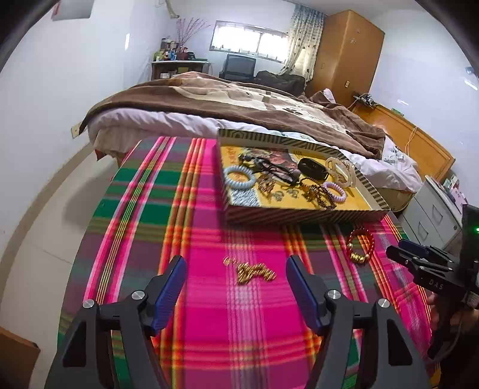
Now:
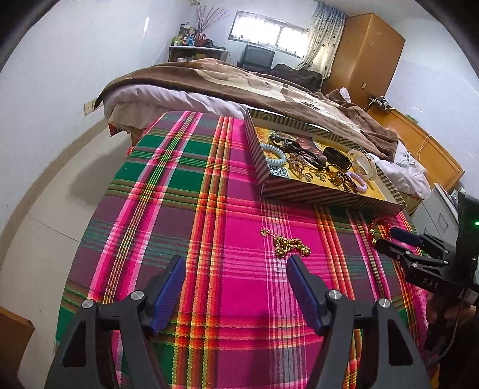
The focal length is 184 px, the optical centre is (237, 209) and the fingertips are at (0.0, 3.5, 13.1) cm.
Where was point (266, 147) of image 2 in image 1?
[235, 168]
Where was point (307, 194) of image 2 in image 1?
[274, 217]
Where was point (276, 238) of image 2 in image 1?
[239, 266]
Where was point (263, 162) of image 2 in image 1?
[226, 190]
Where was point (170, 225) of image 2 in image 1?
[140, 260]
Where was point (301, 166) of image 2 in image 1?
[270, 186]
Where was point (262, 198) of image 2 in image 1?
[227, 225]
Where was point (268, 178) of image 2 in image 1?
[228, 207]
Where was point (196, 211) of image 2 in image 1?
[163, 245]
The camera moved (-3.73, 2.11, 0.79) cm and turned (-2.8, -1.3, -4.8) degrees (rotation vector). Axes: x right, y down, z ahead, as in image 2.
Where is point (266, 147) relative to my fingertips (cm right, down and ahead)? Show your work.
Match in image 1: (235, 168)
Lens distortion: too large to triangulate
Depth: about 28.8 cm
Right of the camera: about 4.8 cm
Down from the camera: about -10.2 cm
From the fingertips = (right, down, depth) - fingertips = (4.8, -10.2, 28.8) - (0.0, 3.5, 13.1) = (4.8, -13.7, 15.7) cm
Between the fingers? no
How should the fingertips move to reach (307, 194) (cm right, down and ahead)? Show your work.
Match in image 1: (274, 217)
Lens distortion: too large to triangulate
Depth: about 21.4 cm
Right of the camera: about 8.6 cm
Down from the camera: about -1.8 cm
From the fingertips = (right, down, depth) - fingertips = (8.6, -1.8, 21.4) - (0.0, 3.5, 13.1) = (8.6, -5.3, 8.3) cm
Between the fingers? no
